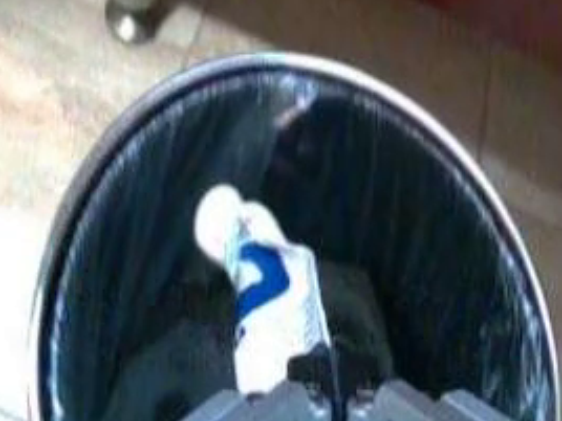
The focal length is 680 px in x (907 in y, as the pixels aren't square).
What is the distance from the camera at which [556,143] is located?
2.404 feet

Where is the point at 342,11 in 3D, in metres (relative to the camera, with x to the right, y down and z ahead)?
(0.068, -0.165, 0.749)

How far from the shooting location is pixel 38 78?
2.136 feet

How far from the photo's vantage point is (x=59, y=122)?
2.089 ft

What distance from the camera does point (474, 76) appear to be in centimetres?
74.7

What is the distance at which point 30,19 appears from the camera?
0.673 metres

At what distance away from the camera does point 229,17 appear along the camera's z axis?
71.9 cm

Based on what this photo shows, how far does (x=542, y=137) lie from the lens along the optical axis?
2.404 feet

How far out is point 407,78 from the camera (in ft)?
2.419

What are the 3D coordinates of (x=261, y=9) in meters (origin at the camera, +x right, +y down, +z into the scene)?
(-0.021, -0.162, 0.731)

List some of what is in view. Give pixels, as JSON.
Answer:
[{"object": "black trash bin", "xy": [70, 264]}]
